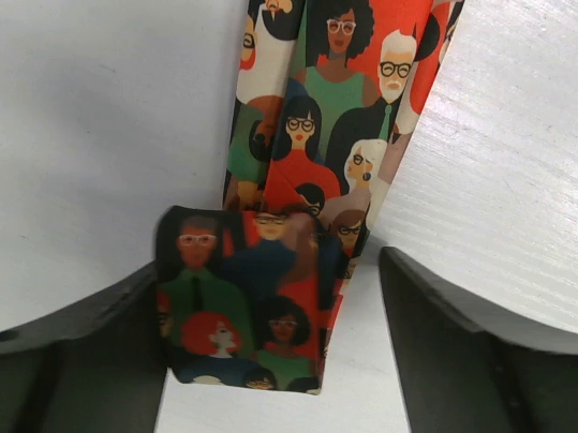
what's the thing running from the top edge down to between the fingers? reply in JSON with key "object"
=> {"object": "boxy item printed with cartoon people"}
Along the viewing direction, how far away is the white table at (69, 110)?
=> Approximately 13.3 cm
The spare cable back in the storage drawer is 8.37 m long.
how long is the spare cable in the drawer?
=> 8.37 m
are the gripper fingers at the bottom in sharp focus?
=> no, they're blurry
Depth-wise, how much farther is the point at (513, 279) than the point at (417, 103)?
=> Approximately 3.4 cm
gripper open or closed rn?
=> open
